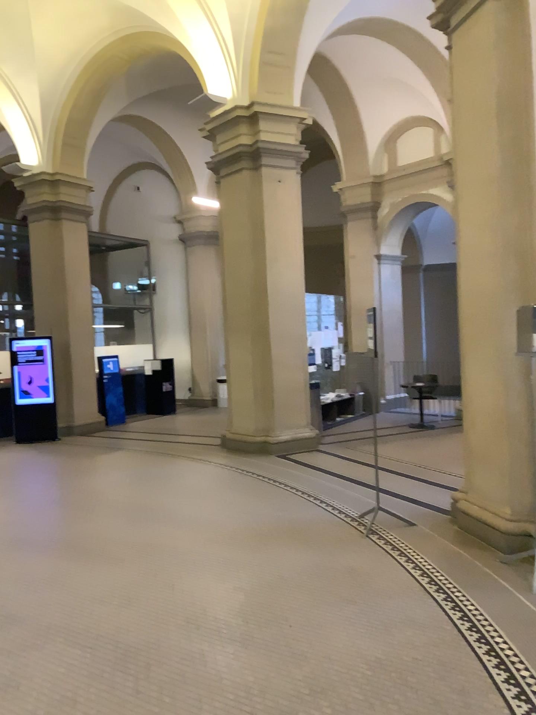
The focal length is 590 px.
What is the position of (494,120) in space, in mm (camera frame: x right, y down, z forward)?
(1615, -1631, 4223)

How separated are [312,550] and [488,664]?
169 cm

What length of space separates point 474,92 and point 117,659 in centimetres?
441

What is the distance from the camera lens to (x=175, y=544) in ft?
15.0

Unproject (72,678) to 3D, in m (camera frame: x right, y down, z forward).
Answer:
(-0.93, 1.58, 2.86)

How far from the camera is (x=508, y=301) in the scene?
4.23m

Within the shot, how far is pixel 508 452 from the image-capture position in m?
4.26

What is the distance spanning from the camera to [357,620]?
10.9ft

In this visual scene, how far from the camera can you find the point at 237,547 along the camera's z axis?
4.47 metres

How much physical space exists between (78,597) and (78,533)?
48.6 inches

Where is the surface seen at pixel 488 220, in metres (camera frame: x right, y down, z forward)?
(1.61, -0.94, 4.31)

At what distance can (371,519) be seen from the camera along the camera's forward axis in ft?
16.2

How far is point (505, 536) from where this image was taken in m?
4.23

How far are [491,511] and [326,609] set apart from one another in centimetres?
166

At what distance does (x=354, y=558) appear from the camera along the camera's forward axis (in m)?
4.17

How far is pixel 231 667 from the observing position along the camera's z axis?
2902 mm
